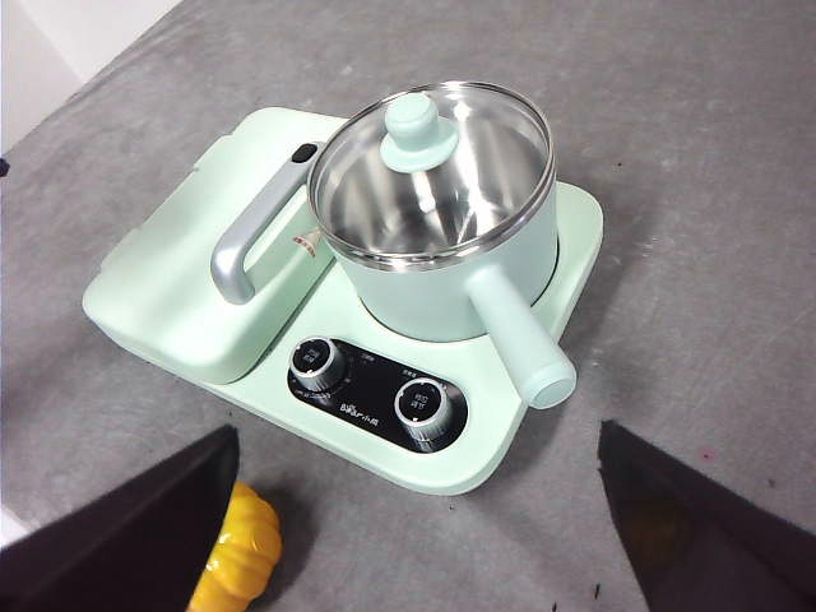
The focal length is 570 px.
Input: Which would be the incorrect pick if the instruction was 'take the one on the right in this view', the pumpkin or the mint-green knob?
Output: The pumpkin
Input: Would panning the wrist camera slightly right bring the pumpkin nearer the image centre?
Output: No
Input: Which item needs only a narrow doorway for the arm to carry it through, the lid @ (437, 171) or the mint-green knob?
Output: The mint-green knob
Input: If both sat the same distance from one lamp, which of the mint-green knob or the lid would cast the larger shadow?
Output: The lid
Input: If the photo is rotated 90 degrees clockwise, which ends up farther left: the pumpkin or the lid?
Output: The pumpkin
